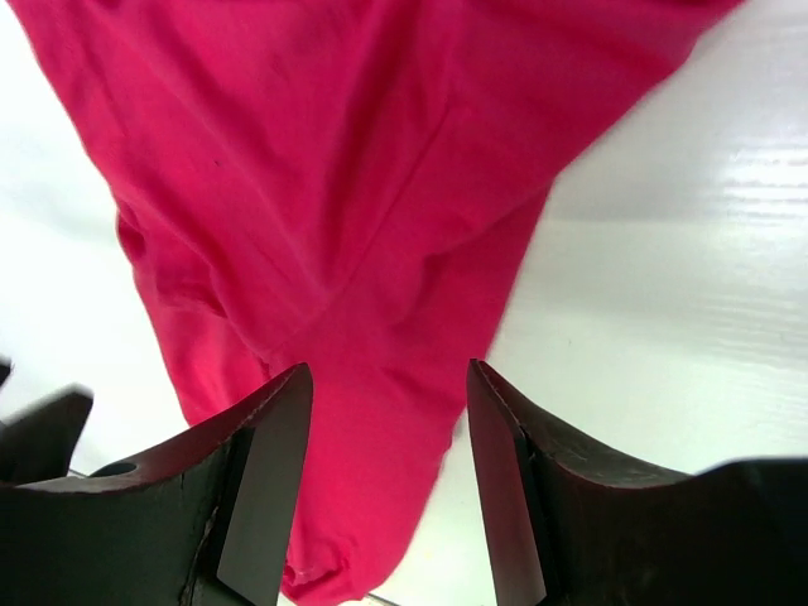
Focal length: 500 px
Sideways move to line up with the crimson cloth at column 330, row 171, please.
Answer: Estimate: 0.9 in to the left.
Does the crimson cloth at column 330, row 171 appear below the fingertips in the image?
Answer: No.
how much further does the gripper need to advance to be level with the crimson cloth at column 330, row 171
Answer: It's 3.0 in.
